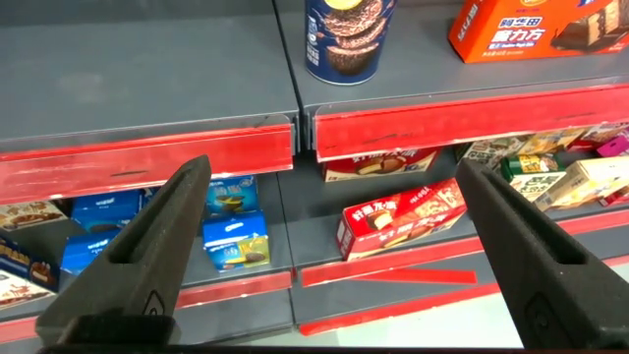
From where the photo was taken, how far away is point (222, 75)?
0.288 m

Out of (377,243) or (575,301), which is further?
(377,243)

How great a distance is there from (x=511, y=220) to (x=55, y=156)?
11.32 inches

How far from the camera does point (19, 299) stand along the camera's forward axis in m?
0.490

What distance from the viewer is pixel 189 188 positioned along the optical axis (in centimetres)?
10.0

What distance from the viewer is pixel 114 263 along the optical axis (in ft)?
0.246

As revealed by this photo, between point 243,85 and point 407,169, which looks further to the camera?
point 407,169

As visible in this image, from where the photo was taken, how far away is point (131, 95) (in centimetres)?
26.4

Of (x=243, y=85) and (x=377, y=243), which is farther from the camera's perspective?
(x=377, y=243)

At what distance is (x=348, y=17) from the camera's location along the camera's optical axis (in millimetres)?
254

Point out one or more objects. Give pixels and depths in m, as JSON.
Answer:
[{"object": "red box", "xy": [403, 216], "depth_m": 0.571}]

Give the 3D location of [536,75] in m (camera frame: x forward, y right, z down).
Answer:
(0.316, 0.222, -0.100)

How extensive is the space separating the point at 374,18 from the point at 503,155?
0.561 m

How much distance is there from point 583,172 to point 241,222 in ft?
2.184

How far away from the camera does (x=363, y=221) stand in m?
0.561

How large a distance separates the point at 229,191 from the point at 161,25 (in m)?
0.316

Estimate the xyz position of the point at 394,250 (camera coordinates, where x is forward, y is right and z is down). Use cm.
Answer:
(65.4, 16.6, 15.3)

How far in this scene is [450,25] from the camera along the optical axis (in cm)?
35.4
